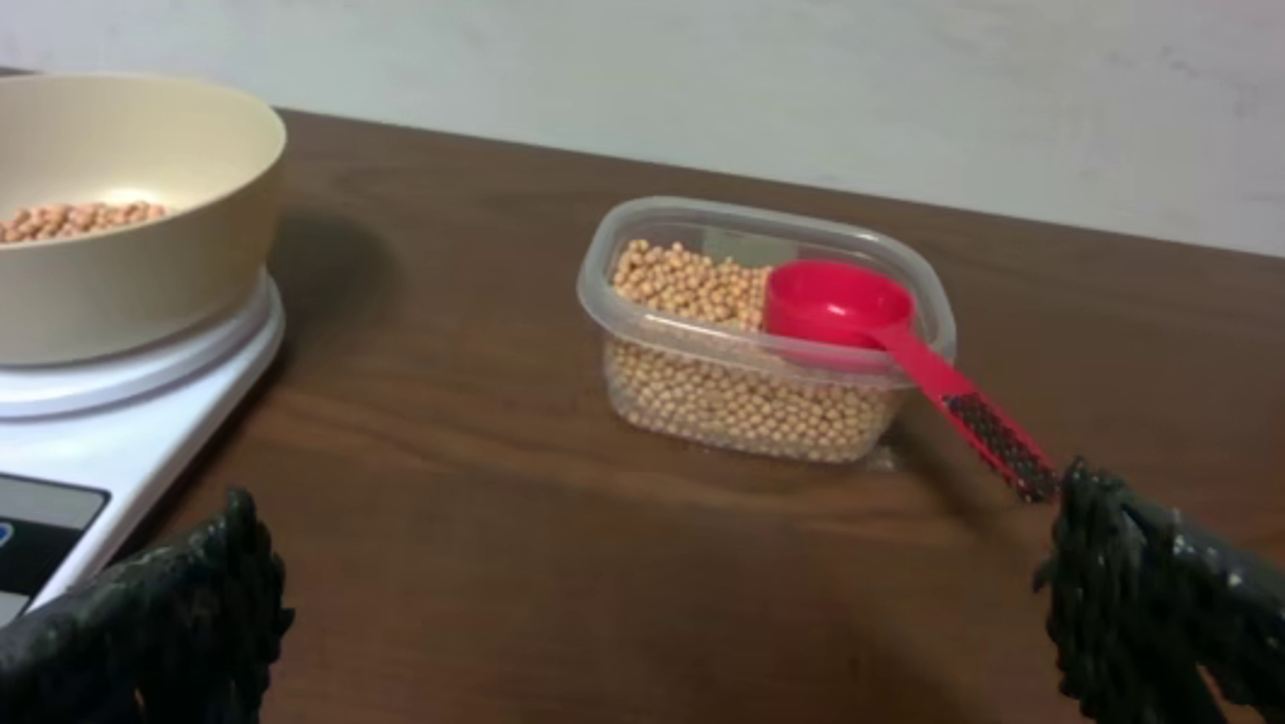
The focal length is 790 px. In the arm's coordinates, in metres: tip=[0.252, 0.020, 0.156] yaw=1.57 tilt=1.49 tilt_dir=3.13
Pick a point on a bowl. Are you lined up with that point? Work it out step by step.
Bowl: at (20, 141)
Going straight down, the gripper lands: below the image
Error right in the image ≈ -0.280 m
Error up in the image ≈ 0.273 m
Image right, in the arm's axes = (cos(yaw), sin(yaw)) = (cos(1.57), sin(1.57)) = (0.001, 1.000)
Image up, in the arm's axes = (-sin(yaw), cos(yaw)) = (-1.000, 0.001)
Move = error right × image right + error up × image up = -0.280 × (0.001, 1.000) + 0.273 × (-1.000, 0.001) = (-0.273, -0.280) m
Goal = tip + move = (0.252, 0.020) + (-0.273, -0.280) = (-0.021, -0.260) m
Length of the move = √((-0.273)² + (-0.280)²) = 0.391 m
Lined up (within 0.02 m)? 0.391 ≥ 0.02, so no
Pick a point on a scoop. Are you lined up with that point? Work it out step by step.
Scoop: at (850, 301)
Going straight down, the gripper lands: below the image
Error right in the image ≈ 0.103 m
Error up in the image ≈ 0.244 m
Image right, in the arm's axes = (cos(yaw), sin(yaw)) = (cos(1.57), sin(1.57)) = (0.001, 1.000)
Image up, in the arm's axes = (-sin(yaw), cos(yaw)) = (-1.000, 0.001)
Move = error right × image right + error up × image up = 0.103 × (0.001, 1.000) + 0.244 × (-1.000, 0.001) = (-0.244, 0.103) m
Goal = tip + move = (0.252, 0.020) + (-0.244, 0.103) = (0.008, 0.123) m
Length of the move = √((-0.244)² + 0.103²) = 0.265 m
Lined up (within 0.02 m)? 0.265 ≥ 0.02, so no
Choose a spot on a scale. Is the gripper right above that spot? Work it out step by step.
Scale: at (32, 454)
Going straight down, the gripper lands: below the image
Error right in the image ≈ -0.205 m
Error up in the image ≈ 0.145 m
Image right, in the arm's axes = (cos(yaw), sin(yaw)) = (cos(1.57), sin(1.57)) = (0.001, 1.000)
Image up, in the arm's axes = (-sin(yaw), cos(yaw)) = (-1.000, 0.001)
Move = error right × image right + error up × image up = -0.205 × (0.001, 1.000) + 0.145 × (-1.000, 0.001) = (-0.145, -0.205) m
Goal = tip + move = (0.252, 0.020) + (-0.145, -0.205) = (0.107, -0.185) m
Length of the move = √((-0.145)² + (-0.205)²) = 0.251 m
Lined up (within 0.02 m)? 0.251 ≥ 0.02, so no
